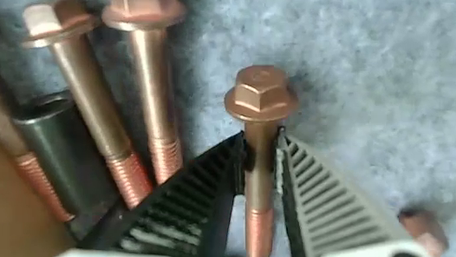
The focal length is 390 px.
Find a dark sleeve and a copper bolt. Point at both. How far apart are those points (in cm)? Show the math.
Dark sleeve: pixel (57, 145), depth ≈ 11.7 cm
Copper bolt: pixel (261, 96), depth ≈ 10.2 cm
Difference in the image plane ≈ 6.3 cm
Depth difference = 11.7 - 10.2 = 1.5 cm
Straight-line distance = √(difference in the image plane² + depth difference²) = √(6.3² + 1.5²) = 6.5 cm
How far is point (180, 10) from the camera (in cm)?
10.4
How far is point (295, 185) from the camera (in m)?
0.102
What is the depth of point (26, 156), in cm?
12.4
